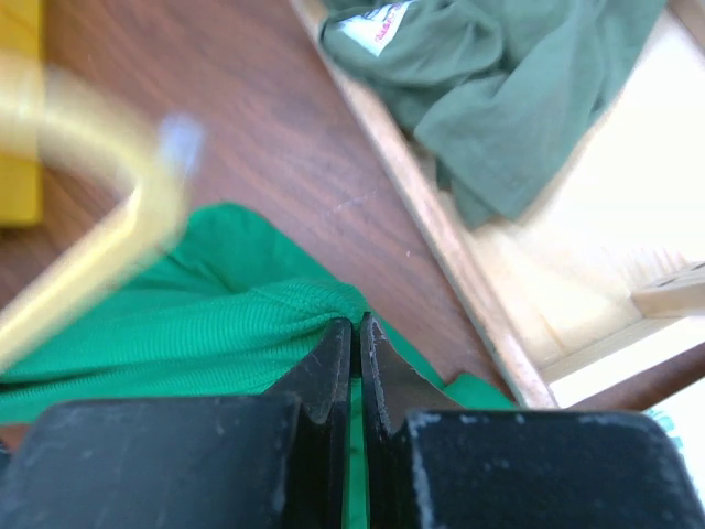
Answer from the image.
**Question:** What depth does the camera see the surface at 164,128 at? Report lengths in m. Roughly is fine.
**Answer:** 0.37 m.

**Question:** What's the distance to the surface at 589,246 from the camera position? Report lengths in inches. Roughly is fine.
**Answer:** 11 in.

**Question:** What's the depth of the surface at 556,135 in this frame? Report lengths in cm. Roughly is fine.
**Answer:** 26 cm.

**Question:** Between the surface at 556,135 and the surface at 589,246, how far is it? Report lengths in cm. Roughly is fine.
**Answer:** 8 cm.

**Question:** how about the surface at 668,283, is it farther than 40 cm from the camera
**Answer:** No.

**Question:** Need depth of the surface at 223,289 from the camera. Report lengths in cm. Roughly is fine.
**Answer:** 32 cm.

